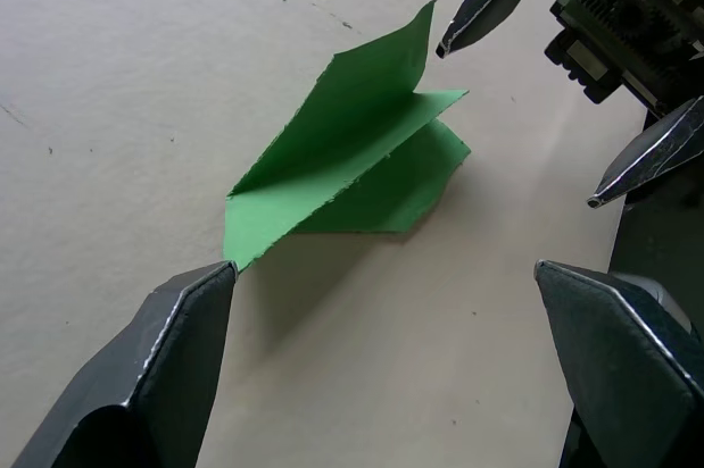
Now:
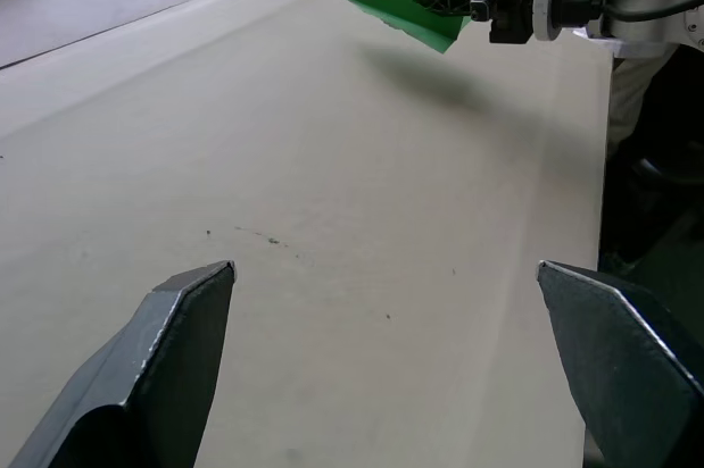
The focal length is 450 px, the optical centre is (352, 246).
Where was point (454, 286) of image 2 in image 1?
[502, 105]
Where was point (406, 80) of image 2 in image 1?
out of view
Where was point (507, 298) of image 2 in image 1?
[549, 128]
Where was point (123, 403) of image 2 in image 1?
on the gripper
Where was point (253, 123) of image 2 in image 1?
out of view
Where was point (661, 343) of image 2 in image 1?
on the gripper
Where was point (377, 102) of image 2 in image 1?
out of view
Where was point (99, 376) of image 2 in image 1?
on the gripper
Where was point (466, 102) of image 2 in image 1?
out of view
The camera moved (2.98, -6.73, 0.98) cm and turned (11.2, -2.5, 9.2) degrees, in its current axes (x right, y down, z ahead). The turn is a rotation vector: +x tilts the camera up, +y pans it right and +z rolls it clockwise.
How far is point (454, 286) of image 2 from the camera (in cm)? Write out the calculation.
Match in image 1: (502, 105)
Lens distortion: small
Corrected for the turn = (502, 105) rotated by (-11.2, 2.5, -9.2) degrees = (500, 173)
Disparity in y = 173 − 286 = -113 px
Pixels from centre = 173 − 246 = -73 px
Depth = (focal length × move down − pixels from centre × move ahead) / disparity = (450 × (-6.73) − (-73) × 0.98) / (-113) = (-3028.5 − (-71.54)) / (-113) = -2956.96 / (-113) = 26.2 cm
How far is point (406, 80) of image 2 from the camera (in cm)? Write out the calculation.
Match in image 1: out of view, so can't triangulate
Depth by eye ≈ 40.8 cm
